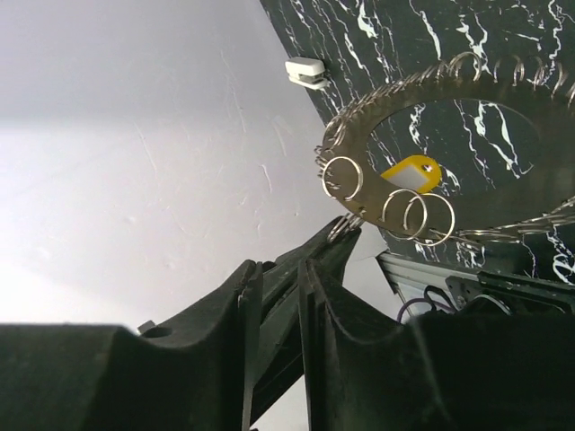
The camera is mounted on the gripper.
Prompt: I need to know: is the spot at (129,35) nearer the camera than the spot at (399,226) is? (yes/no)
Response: No.

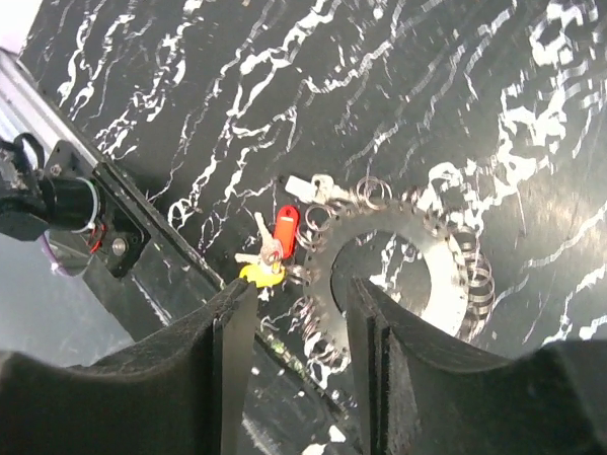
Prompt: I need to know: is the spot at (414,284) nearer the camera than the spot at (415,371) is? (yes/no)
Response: No.

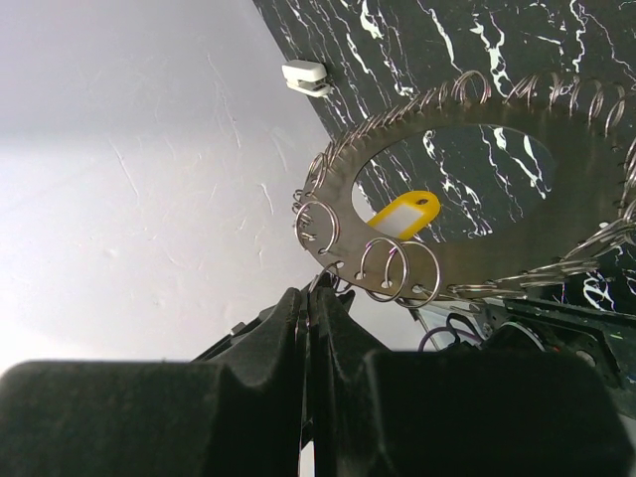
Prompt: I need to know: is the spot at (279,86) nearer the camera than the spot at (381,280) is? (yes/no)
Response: No.

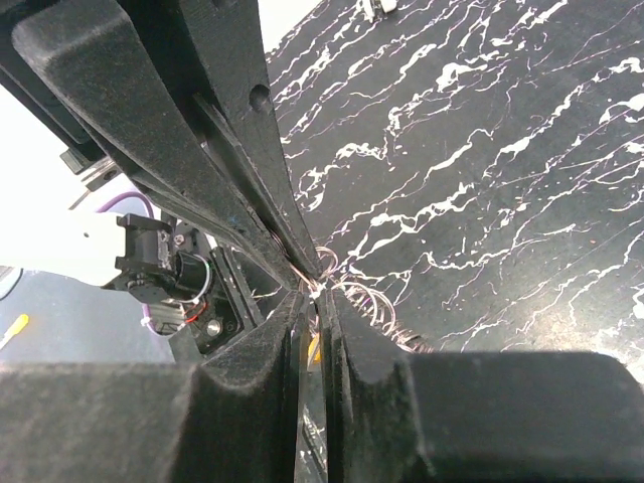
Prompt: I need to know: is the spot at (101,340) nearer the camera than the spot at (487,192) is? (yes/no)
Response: No.

